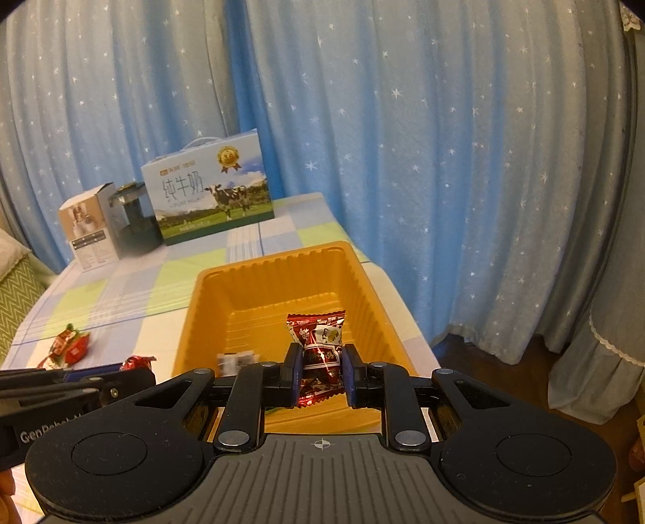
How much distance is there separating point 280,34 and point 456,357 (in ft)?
4.34

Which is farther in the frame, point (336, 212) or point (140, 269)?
point (336, 212)

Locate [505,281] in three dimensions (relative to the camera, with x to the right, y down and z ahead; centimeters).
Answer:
(66.2, 0.9, 94.9)

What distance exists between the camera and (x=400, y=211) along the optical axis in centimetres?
85.9

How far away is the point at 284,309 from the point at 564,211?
2.846ft

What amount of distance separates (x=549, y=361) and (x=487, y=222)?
0.75 metres

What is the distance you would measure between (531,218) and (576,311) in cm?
51.1

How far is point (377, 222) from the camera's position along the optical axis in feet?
2.97

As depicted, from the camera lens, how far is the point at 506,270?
925 mm

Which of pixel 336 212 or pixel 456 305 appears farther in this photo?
pixel 456 305

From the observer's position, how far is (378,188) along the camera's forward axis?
83.5 cm

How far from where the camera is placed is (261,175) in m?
0.63

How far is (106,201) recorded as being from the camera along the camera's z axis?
593 mm

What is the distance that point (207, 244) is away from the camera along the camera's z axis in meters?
0.62

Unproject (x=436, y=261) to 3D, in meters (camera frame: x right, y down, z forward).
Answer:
(0.387, -0.061, 0.973)

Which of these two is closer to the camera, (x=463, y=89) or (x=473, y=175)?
(x=463, y=89)

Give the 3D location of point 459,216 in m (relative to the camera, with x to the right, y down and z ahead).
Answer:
(0.449, -0.206, 0.903)

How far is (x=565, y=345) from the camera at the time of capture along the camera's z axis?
104.8cm

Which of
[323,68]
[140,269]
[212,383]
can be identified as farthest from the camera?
[323,68]

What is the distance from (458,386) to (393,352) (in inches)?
6.79

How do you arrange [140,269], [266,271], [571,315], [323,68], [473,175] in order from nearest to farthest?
[266,271]
[140,269]
[323,68]
[473,175]
[571,315]

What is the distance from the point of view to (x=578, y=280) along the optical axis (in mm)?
851

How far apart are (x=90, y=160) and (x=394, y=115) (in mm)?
1062
